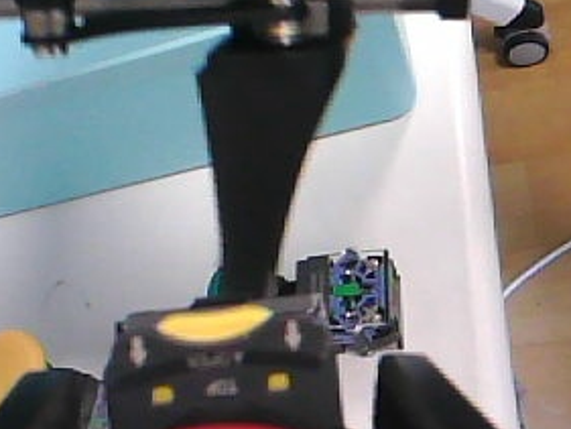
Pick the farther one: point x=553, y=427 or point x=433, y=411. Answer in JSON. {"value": "point x=553, y=427"}
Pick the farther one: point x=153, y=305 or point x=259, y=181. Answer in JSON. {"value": "point x=153, y=305"}
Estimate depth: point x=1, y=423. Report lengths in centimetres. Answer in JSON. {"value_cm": 9.2}
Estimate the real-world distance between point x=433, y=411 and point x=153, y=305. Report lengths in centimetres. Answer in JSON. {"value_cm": 37.8}
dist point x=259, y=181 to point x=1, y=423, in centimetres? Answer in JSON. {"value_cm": 9.2}
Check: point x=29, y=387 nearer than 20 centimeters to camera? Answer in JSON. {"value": true}
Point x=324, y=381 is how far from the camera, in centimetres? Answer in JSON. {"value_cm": 10.1}
